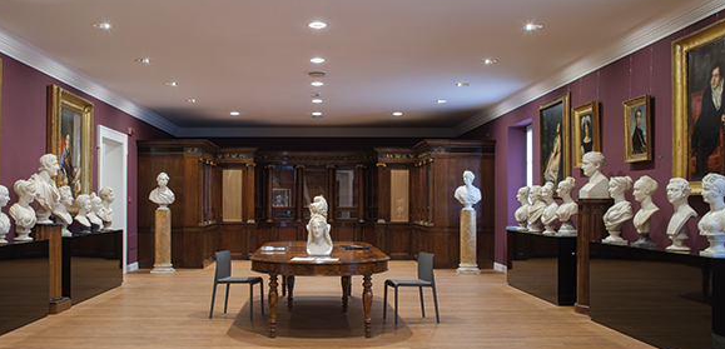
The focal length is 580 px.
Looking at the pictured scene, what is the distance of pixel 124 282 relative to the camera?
8.94 m

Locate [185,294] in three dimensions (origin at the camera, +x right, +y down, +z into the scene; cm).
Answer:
(-239, 162, 771)

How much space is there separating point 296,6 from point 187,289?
4662mm

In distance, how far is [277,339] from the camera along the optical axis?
520 centimetres

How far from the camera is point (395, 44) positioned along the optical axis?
21.9 feet

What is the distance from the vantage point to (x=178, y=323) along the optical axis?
5.88 meters

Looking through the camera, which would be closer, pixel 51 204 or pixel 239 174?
pixel 51 204

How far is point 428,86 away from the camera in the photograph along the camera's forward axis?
9179 millimetres

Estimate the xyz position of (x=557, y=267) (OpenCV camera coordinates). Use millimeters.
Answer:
(2326, 1110, 7102)

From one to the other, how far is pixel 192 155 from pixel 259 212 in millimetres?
3125

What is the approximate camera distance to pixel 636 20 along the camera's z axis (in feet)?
19.5

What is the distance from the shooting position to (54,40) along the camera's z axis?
20.7 ft

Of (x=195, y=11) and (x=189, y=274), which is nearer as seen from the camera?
(x=195, y=11)

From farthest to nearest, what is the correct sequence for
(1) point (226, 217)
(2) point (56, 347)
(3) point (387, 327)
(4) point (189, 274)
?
1. (1) point (226, 217)
2. (4) point (189, 274)
3. (3) point (387, 327)
4. (2) point (56, 347)

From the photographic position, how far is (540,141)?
29.4ft

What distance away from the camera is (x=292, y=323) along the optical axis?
5.86 meters

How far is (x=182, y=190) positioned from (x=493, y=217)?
6.04 m

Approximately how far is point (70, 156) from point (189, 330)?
365cm

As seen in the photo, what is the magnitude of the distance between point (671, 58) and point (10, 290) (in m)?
6.68

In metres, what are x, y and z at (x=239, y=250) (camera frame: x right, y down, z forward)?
(-2.72, 1.69, 12.74)

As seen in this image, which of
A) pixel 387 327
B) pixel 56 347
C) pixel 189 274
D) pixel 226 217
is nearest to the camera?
pixel 56 347

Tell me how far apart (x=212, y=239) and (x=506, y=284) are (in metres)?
6.15

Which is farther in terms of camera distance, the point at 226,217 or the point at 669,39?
the point at 226,217
